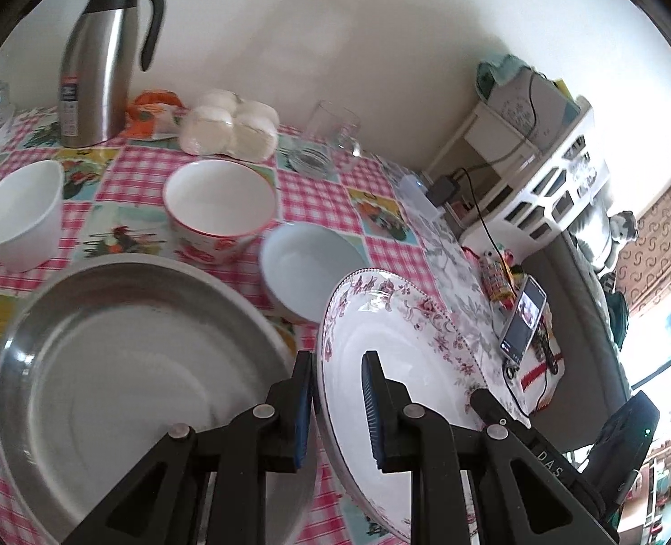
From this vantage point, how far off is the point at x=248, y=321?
Roughly 18.2 cm
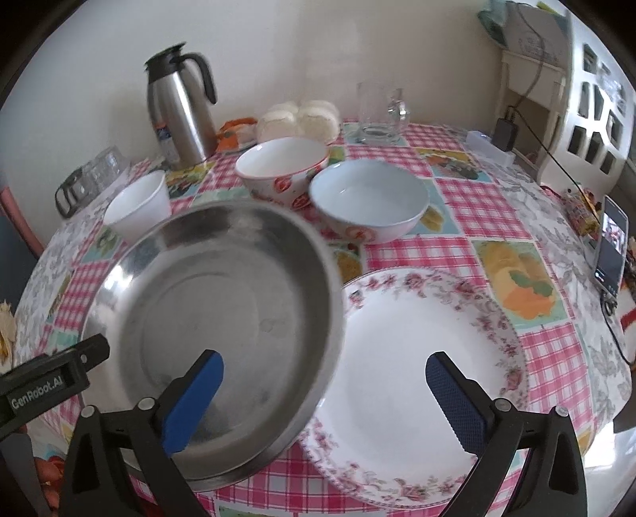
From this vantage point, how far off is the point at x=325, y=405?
Roughly 15.0 cm
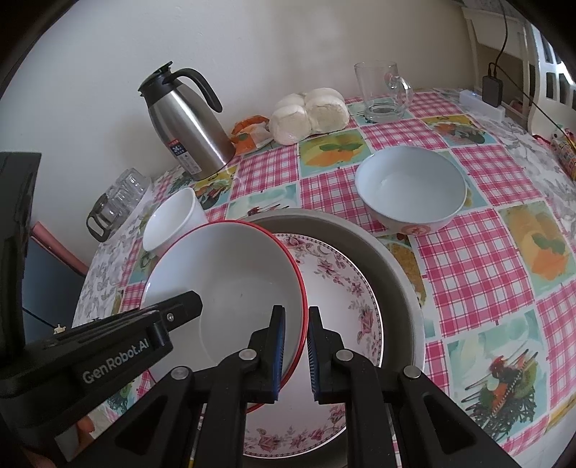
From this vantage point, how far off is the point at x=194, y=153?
Roughly 39.4 cm
